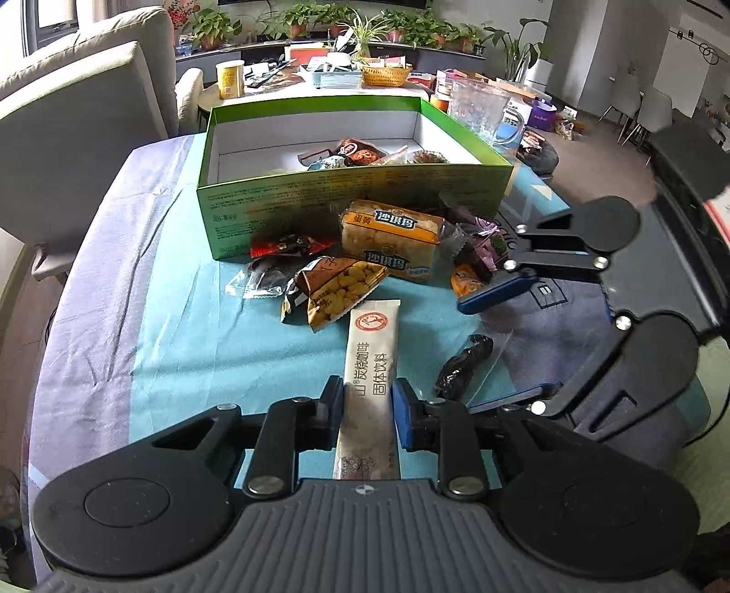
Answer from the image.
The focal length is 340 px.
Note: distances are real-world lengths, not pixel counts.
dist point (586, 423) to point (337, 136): 42.1cm.
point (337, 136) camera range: 41.2cm.
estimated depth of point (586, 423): 12.9cm.
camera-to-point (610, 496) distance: 4.8cm.
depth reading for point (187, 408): 17.9cm.
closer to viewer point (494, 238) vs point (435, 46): Point (494, 238).
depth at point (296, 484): 6.3cm.
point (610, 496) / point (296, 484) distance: 6.6cm.
